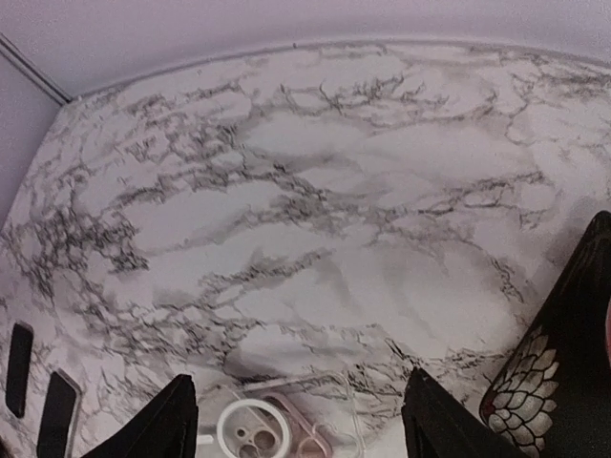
> How far are the gripper fingertips from the phone at <62, 400>? Answer in a sentence.
From the end effector fingertips to the phone at <62, 400> it is 15.7 inches.
